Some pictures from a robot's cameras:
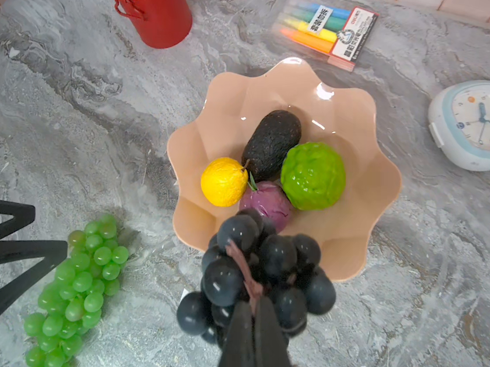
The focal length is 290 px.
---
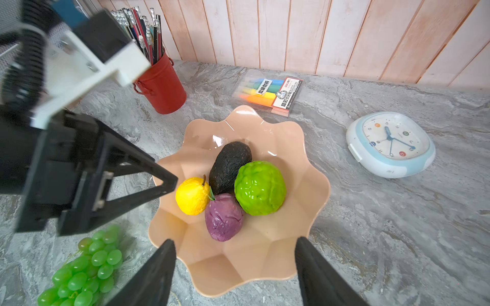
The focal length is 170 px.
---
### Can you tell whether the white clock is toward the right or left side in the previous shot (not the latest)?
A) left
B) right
B

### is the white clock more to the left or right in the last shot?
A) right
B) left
A

